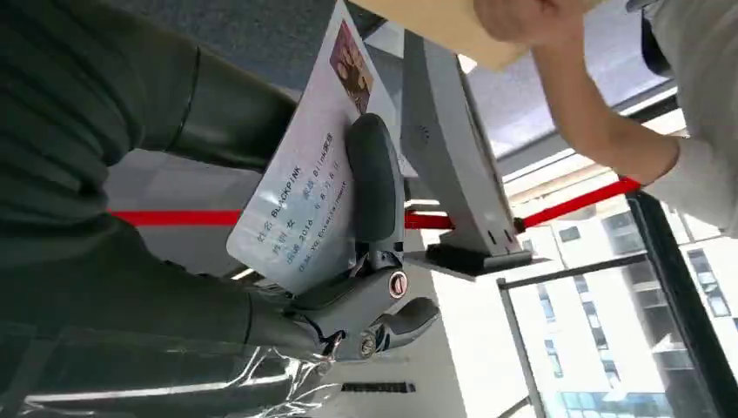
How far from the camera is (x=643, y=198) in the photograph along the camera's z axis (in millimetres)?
2792
